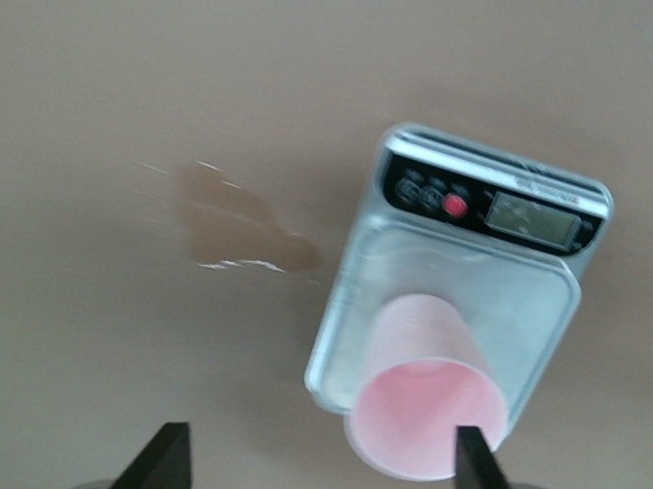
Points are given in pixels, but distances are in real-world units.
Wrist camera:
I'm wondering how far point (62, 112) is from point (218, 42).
10.7 centimetres
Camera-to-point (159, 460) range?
13.1 centimetres
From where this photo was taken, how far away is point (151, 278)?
36.2 centimetres
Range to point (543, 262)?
30.9 centimetres
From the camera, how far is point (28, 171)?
33.5 centimetres
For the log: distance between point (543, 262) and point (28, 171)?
33.2 centimetres
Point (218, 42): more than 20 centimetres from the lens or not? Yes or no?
yes
